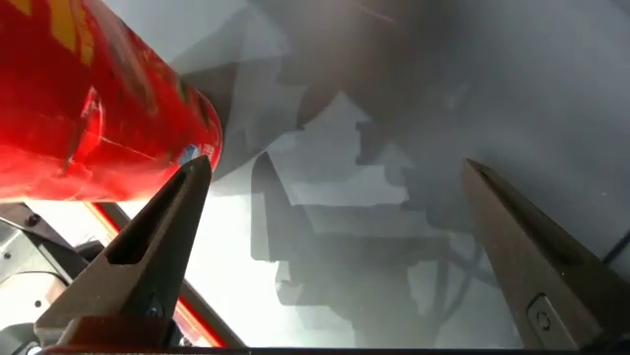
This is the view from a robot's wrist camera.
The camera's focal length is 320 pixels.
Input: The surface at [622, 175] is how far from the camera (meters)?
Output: 0.200 meters
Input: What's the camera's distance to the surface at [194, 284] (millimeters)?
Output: 178 millimeters
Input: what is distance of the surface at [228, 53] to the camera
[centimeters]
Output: 19.7 centimeters
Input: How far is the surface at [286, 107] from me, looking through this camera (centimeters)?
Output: 19.3 centimeters
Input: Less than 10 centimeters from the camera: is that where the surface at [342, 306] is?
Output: no
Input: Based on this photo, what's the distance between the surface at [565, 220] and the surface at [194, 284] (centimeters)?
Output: 22.2 centimeters
